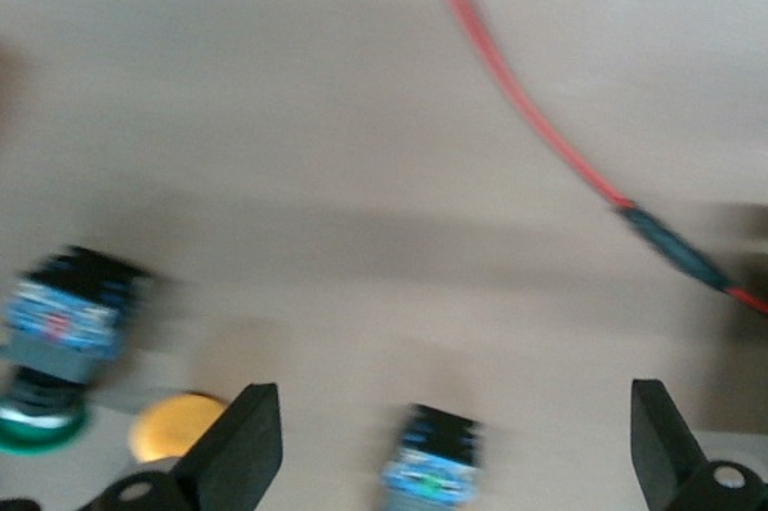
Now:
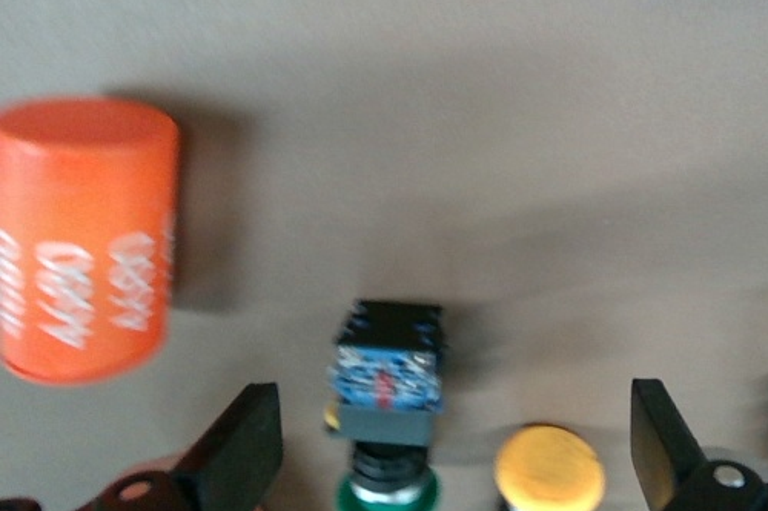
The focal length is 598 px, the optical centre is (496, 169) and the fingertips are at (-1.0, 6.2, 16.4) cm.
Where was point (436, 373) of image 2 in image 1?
[114, 326]
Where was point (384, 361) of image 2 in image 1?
[64, 303]
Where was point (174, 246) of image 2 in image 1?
out of view
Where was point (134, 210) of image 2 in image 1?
out of view
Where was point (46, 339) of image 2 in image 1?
out of view
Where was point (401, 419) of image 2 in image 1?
[61, 355]
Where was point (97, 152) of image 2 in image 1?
out of view
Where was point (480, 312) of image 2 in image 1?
[179, 287]
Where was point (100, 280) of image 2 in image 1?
out of view
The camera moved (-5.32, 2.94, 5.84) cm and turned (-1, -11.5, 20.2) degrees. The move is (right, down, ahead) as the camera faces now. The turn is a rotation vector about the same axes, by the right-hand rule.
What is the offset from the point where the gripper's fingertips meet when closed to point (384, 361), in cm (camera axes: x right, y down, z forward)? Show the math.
In image 1: (64, 303)
Lens distortion: small
With the camera's turn undone = (64, 303) rotated by (1, 11.5, -20.2) degrees = (285, 385)
Disparity in x = 285 - 384 = -99 px
Pixels from centre = 285 - 496 = -211 px
Depth = (focal length · move right - pixels from centre · move ahead) / disparity = (598 · (-5.32) - (-211) · 5.84) / (-99) = (-3181.36 - (-1232.24)) / (-99) = -1949.12 / (-99) = 19.7 cm
Right of the camera = (x - centre x) · depth / focal length = (384 - 496) · 19.7 / 598 = -3.7 cm
Down from the camera = (y - centre y) · depth / focal length = (361 - 169) · 19.7 / 598 = 6.3 cm
From the fingertips = (right, down, depth) - fingertips = (-3.7, 6.3, 19.7) - (-1.0, 6.2, 16.4) = (-2.7, 0.1, 3.3) cm
Would the fingertips close on that exact spot? no
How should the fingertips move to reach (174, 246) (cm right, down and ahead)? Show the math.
In image 1: out of view, so can't triangulate
Estimated depth ≈ 21.6 cm
Right of the camera ≈ -11.8 cm
Down from the camera ≈ 2.8 cm
From the fingertips = (right, down, depth) - fingertips = (-11.8, 2.8, 21.6) - (-1.0, 6.2, 16.4) = (-10.8, -3.4, 5.2) cm
Would the fingertips close on that exact spot? no
